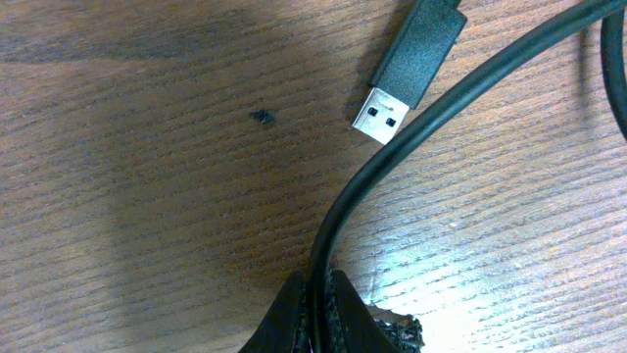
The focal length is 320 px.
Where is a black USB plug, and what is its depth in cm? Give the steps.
Position in the image: (407, 64)
Endpoints: (387, 52), (432, 79)
Size in pixels = √((432 − 387)² + (79 − 52)²) = 52 px
Real size ≈ 1.5 cm
Distance from the camera = focal length × real size / size in pixels = 320 × 1.5 / 52 = 9.2 cm
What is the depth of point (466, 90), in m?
0.076
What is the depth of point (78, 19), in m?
0.085
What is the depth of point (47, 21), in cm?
8.4
